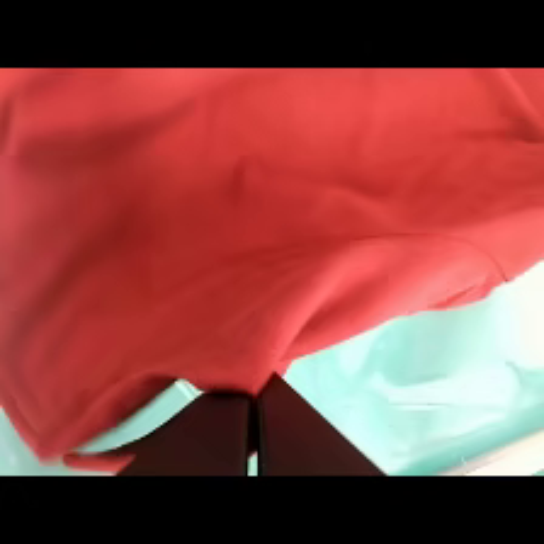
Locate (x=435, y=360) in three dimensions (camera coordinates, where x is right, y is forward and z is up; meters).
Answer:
(0.144, 0.460, -0.063)

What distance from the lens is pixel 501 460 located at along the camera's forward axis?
0.511 metres

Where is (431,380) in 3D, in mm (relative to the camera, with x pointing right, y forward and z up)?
(141, 462, -79)

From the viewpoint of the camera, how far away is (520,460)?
0.518 metres

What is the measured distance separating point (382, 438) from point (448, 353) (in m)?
0.086

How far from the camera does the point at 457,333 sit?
18.28 inches

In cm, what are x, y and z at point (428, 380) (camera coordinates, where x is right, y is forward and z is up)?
(13.8, 46.1, -7.8)

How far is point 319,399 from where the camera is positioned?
41.8 centimetres

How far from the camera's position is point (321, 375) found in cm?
41.4

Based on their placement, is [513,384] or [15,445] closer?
[15,445]

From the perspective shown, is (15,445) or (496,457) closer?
(15,445)

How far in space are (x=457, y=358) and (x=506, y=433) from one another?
4.13 inches

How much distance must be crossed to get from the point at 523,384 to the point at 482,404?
0.049 metres

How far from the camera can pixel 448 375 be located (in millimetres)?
470

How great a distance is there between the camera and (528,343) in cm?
50.5

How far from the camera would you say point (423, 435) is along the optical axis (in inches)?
18.55

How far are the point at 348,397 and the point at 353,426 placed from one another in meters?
0.025

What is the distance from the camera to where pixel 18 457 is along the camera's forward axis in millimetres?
326

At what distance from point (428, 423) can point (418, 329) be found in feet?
0.278

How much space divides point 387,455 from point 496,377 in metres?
0.122
